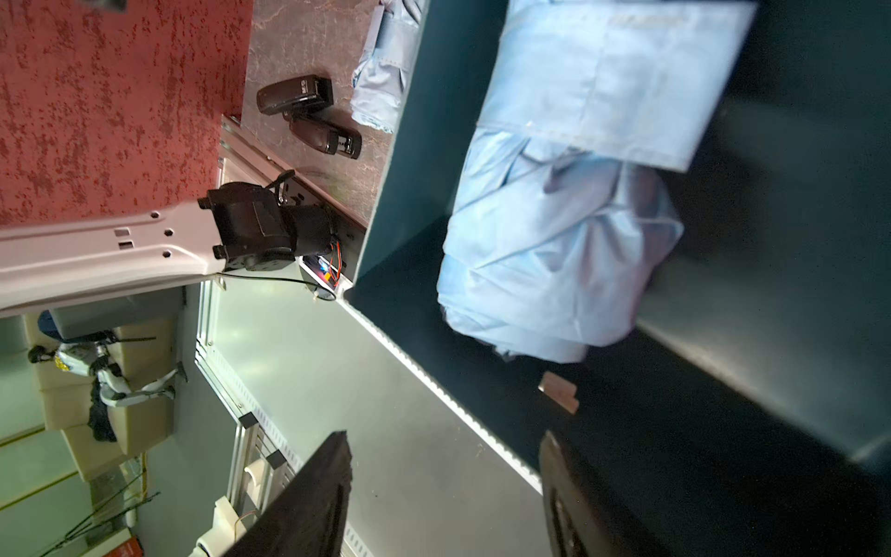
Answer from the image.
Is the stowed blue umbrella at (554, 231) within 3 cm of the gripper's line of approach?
No
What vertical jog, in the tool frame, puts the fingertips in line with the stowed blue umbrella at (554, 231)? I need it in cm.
5.7 cm up
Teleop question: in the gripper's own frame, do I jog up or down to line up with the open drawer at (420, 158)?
Up
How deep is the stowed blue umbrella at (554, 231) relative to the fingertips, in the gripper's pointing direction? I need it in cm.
2.4 cm
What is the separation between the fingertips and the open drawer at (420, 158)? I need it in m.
0.100 m
